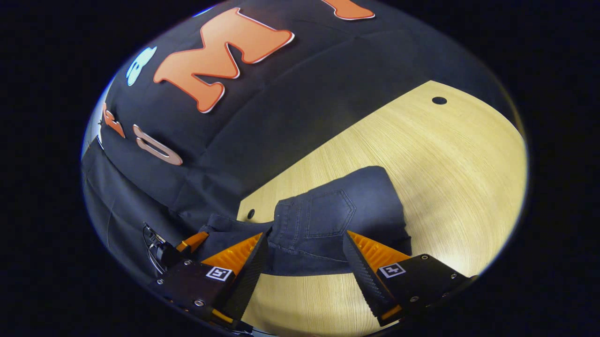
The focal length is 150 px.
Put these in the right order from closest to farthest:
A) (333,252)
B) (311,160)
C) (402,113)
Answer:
(333,252) → (402,113) → (311,160)

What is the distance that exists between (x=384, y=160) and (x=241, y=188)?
0.582 m

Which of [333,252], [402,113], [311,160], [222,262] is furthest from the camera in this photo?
[311,160]

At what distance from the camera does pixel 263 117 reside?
0.401 m

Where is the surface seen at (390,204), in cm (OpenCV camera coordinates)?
(16.7, 6.8, 23.8)

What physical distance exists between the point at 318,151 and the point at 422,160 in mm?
352

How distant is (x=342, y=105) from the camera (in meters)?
0.411

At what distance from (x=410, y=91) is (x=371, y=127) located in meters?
0.272

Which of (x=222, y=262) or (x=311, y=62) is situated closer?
(x=222, y=262)

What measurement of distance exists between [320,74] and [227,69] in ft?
0.814

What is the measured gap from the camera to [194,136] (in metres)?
0.392

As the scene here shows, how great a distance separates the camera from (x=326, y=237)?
289mm

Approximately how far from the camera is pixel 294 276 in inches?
11.01

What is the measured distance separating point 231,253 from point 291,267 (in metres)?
0.274

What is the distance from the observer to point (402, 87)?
36.0 centimetres

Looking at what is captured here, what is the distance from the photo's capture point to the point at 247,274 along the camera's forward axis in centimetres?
7.8

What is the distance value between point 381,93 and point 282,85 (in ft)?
1.058

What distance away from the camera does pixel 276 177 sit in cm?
62.5

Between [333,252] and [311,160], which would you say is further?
[311,160]

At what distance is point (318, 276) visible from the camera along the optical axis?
9.77 inches

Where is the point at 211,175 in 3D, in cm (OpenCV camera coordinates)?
(-37.6, 1.3, 54.9)

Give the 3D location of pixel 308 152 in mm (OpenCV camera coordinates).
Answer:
(28, -84, 545)

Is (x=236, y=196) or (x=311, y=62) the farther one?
(x=236, y=196)
